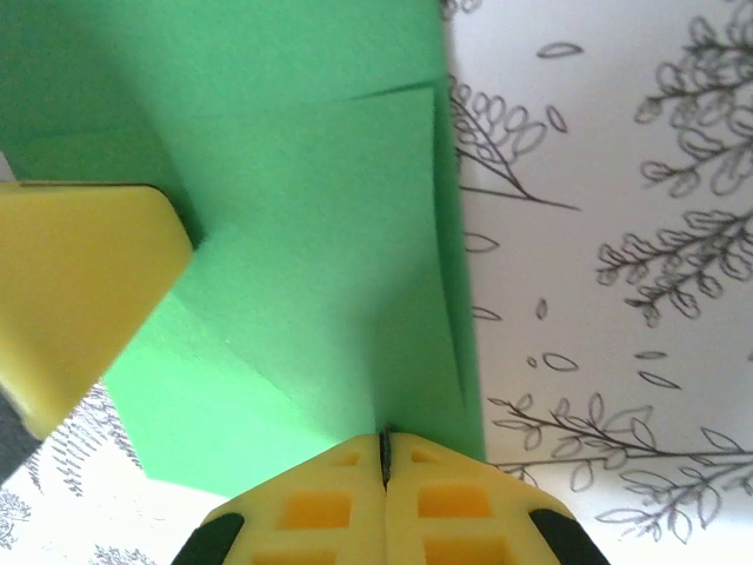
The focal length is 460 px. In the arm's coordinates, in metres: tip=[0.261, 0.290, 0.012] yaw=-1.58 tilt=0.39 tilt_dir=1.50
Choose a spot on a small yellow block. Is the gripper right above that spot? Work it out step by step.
Small yellow block: at (92, 253)
Going straight down, the gripper lands at: (388, 452)
Offset right in the image ≈ -0.037 m
Offset up in the image ≈ 0.047 m
Image right, in the arm's axes = (cos(yaw), sin(yaw)) = (cos(-1.58), sin(-1.58)) = (-0.009, -1.000)
Image up, in the arm's axes = (-sin(yaw), cos(yaw)) = (1.000, -0.009)
Move = offset right · image right + offset up · image up = -0.037 · (-0.009, -1.000) + 0.047 · (1.000, -0.009) = (0.047, 0.037) m
New position = tip + move = (0.261, 0.290) + (0.047, 0.037) = (0.308, 0.327) m
Length of the move = √(0.047² + 0.037²) = 0.060 m
Lined up (within 0.02 m)? 0.060 ≥ 0.02, so no
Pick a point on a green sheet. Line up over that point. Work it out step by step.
Green sheet: at (314, 326)
Going straight down, the gripper lands at: (388, 452)
Offset right in the image ≈ -0.014 m
Offset up in the image ≈ 0.027 m
Image right, in the arm's axes = (cos(yaw), sin(yaw)) = (cos(-1.58), sin(-1.58)) = (-0.009, -1.000)
Image up, in the arm's axes = (-sin(yaw), cos(yaw)) = (1.000, -0.009)
Move = offset right · image right + offset up · image up = -0.014 · (-0.009, -1.000) + 0.027 · (1.000, -0.009) = (0.027, 0.014) m
New position = tip + move = (0.261, 0.290) + (0.027, 0.014) = (0.288, 0.304) m
Length of the move = √(0.027² + 0.014²) = 0.030 m
Lined up to begin with (within 0.02 m)? 0.030 ≥ 0.02, so no
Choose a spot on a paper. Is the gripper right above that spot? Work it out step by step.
Paper: at (602, 112)
Going straight down, the gripper lands at: (388, 452)
Offset right in the image ≈ 0.029 m
Offset up in the image ≈ 0.066 m
Image right, in the arm's axes = (cos(yaw), sin(yaw)) = (cos(-1.58), sin(-1.58)) = (-0.009, -1.000)
Image up, in the arm's axes = (-sin(yaw), cos(yaw)) = (1.000, -0.009)
Move = offset right · image right + offset up · image up = 0.029 · (-0.009, -1.000) + 0.066 · (1.000, -0.009) = (0.066, -0.030) m
New position = tip + move = (0.261, 0.290) + (0.066, -0.030) = (0.327, 0.260) m
Length of the move = √(0.066² + (-0.030)²) = 0.072 m
Lined up (within 0.02 m)? 0.072 ≥ 0.02, so no
